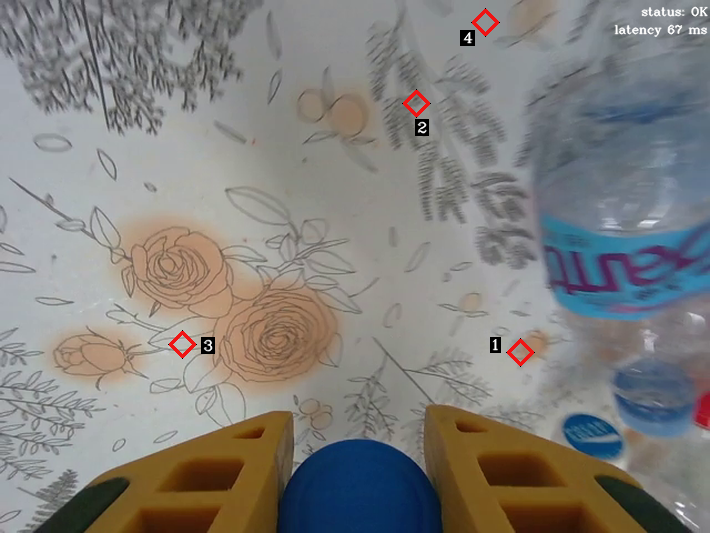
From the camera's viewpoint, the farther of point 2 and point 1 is point 1.
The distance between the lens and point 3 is 14.2 centimeters.
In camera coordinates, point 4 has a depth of 12.5 centimeters.
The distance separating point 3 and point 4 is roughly 13.5 centimeters.
